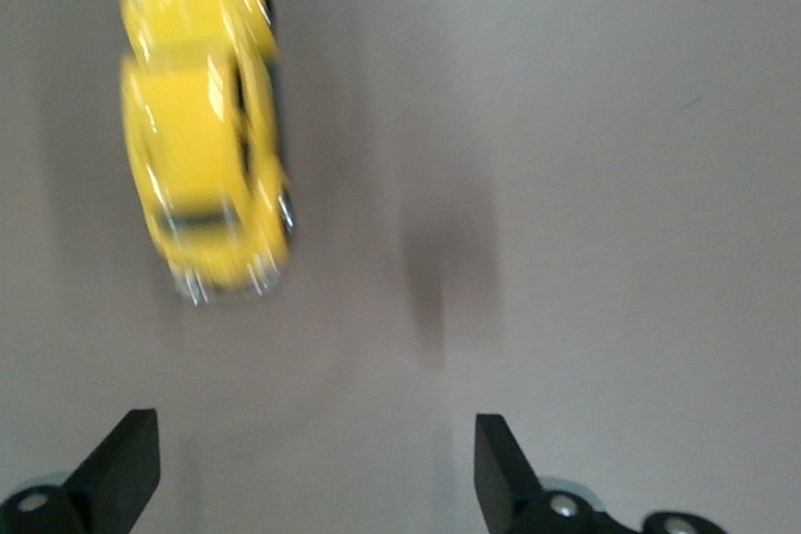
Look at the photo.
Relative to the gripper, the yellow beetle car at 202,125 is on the left.
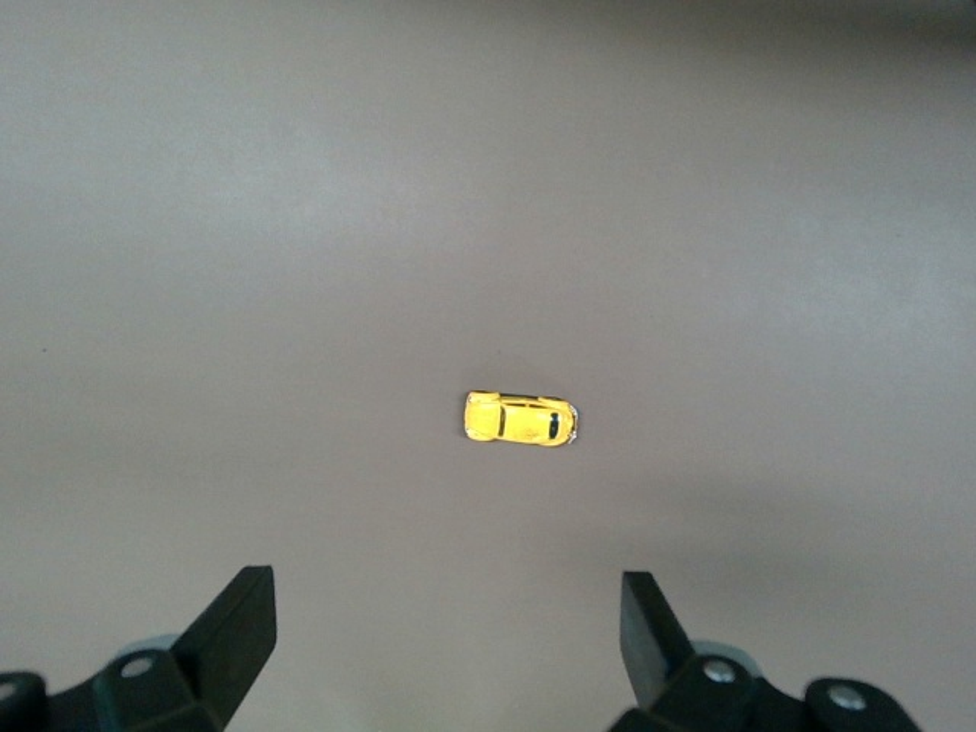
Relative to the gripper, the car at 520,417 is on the right.
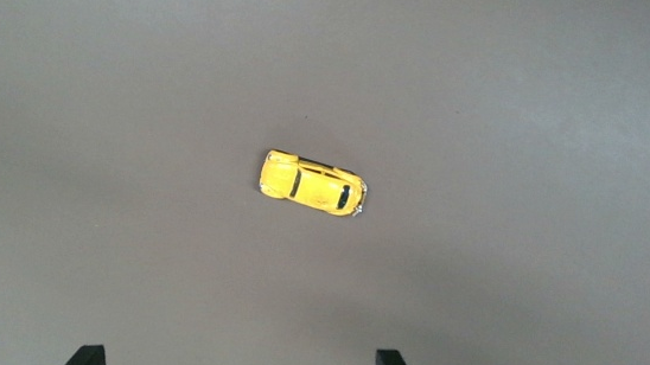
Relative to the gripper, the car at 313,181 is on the right.
